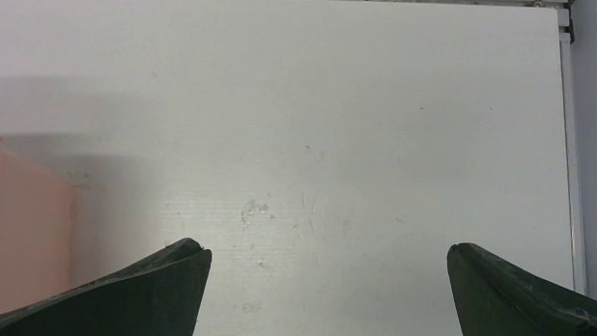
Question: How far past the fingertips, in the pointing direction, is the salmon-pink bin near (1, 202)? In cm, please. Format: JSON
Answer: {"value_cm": 10.9}

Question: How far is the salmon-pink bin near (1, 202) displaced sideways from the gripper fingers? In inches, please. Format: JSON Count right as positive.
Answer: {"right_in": -9.4}

